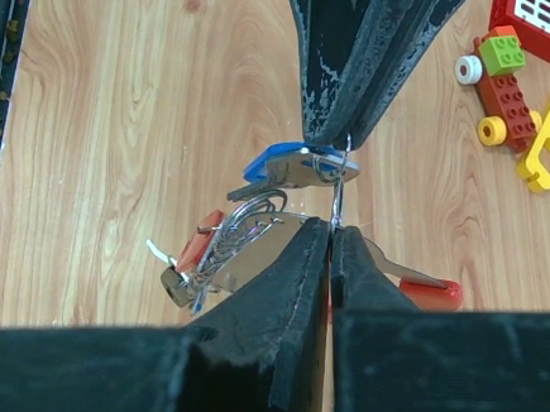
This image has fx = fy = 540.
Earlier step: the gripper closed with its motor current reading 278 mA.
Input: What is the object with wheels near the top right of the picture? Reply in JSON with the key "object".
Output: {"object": "toy vehicle made of building bricks"}
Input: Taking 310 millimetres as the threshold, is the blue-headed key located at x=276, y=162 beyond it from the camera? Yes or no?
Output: No.
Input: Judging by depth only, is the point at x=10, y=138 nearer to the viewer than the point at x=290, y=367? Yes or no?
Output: No.
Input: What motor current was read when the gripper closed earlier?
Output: 278 mA
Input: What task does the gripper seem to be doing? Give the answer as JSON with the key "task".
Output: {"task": "holding up a bunch of keys by a metal ring or chain"}
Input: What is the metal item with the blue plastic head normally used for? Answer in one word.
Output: unlocking
